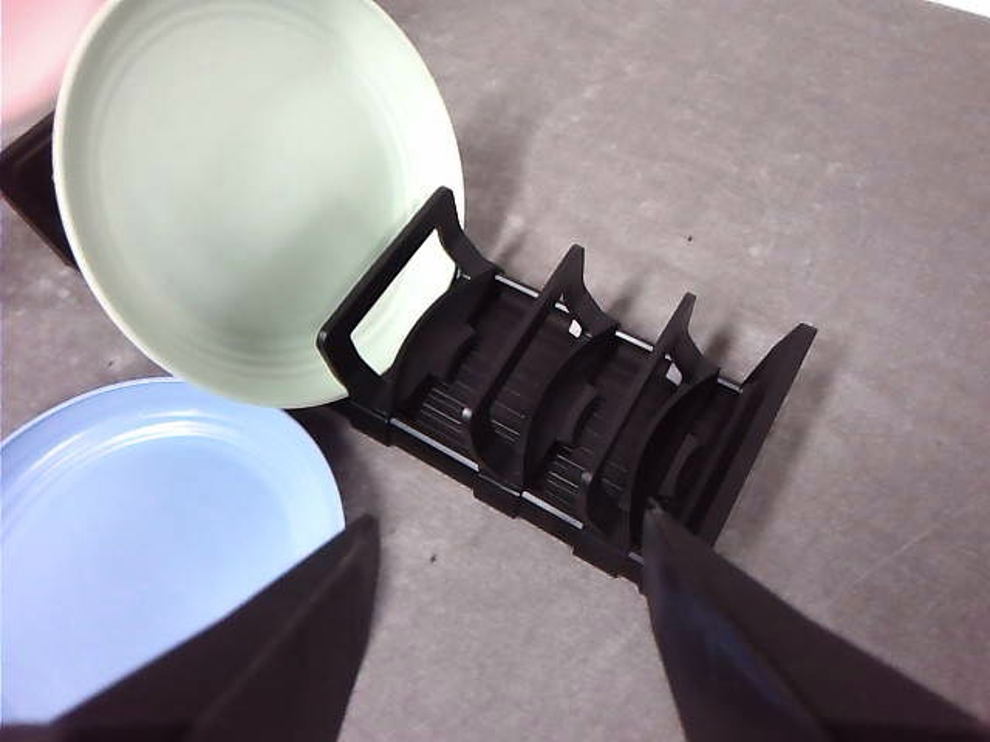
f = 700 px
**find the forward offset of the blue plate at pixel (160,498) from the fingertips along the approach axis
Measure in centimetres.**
19.7 cm

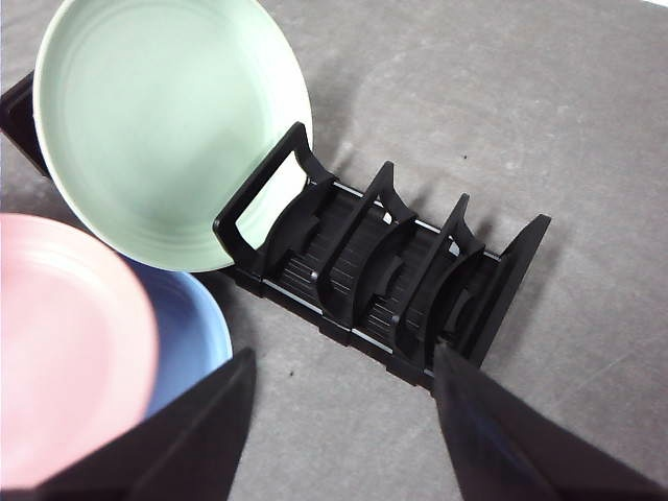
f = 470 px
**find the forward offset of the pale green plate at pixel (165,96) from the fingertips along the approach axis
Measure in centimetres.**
23.1 cm

